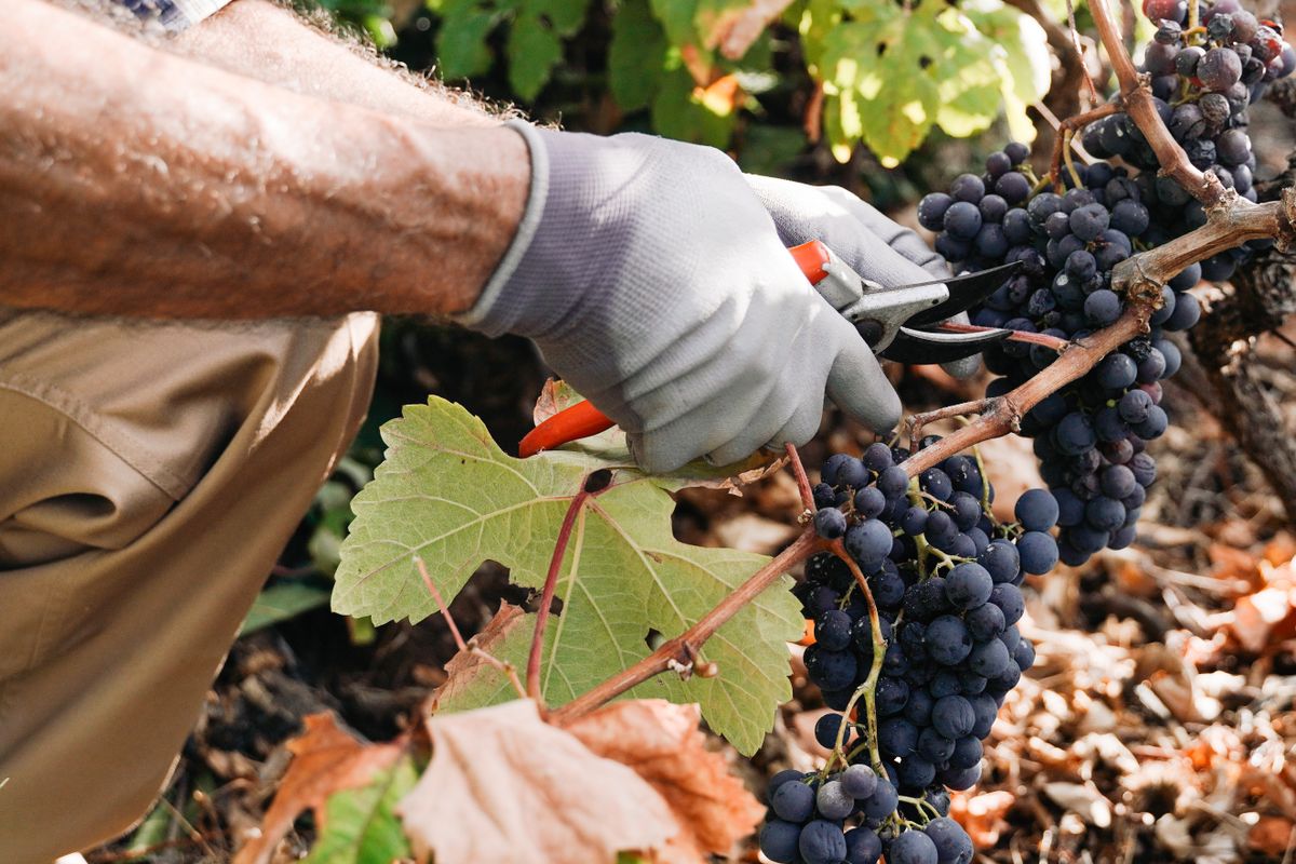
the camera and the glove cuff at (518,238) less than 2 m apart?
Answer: yes
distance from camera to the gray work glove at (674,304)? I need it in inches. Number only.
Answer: 25.4
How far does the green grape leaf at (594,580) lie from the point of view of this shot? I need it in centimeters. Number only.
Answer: 69.9
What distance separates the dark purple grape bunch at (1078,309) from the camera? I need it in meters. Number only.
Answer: 0.693
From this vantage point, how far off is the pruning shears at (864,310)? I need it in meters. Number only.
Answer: 0.689
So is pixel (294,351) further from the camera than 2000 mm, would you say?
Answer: no
